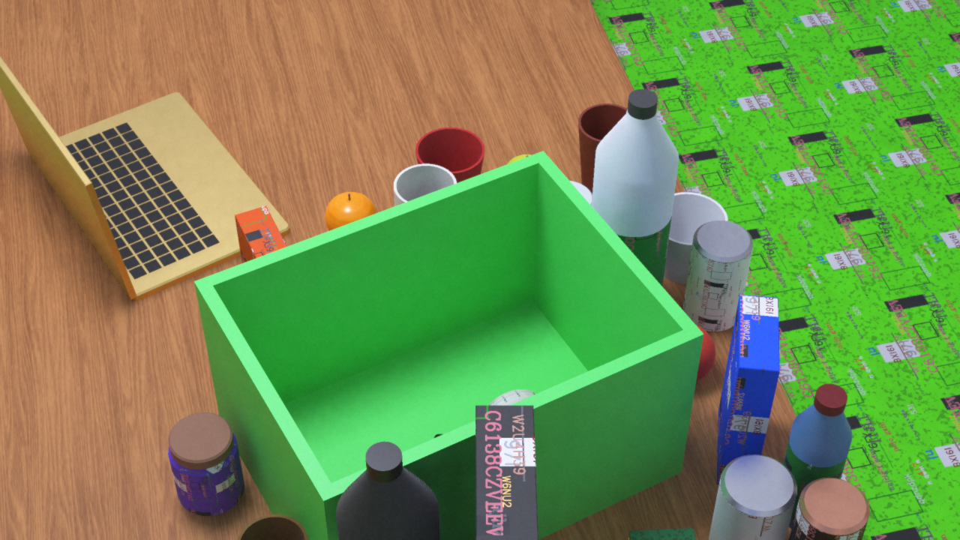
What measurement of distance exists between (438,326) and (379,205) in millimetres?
238

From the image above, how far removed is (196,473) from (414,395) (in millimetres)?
275

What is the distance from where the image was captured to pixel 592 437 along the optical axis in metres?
1.50

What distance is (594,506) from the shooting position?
1590 mm

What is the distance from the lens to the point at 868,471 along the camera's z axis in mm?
2477

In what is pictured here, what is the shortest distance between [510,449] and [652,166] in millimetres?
413

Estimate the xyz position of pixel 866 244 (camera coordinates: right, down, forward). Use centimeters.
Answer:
(70.9, -4.7, 283.4)

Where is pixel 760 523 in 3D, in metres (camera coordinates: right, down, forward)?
(0.268, 0.242, 1.477)

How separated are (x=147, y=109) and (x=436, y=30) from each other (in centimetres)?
41.9

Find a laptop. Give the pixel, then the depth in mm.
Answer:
(144, 187), 1920 mm

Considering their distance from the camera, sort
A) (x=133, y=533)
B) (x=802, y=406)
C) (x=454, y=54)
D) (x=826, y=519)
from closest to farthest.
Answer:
1. (x=826, y=519)
2. (x=133, y=533)
3. (x=454, y=54)
4. (x=802, y=406)

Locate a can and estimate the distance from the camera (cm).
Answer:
(717, 274), 170.2 cm

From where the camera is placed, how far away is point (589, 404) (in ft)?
4.78

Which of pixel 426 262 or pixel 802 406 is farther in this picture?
pixel 802 406

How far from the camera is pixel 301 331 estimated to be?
1631mm

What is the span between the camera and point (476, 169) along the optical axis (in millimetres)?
1843

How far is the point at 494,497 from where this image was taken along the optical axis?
1.28m

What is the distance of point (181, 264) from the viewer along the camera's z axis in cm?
183.0

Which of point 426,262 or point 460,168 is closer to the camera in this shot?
point 426,262
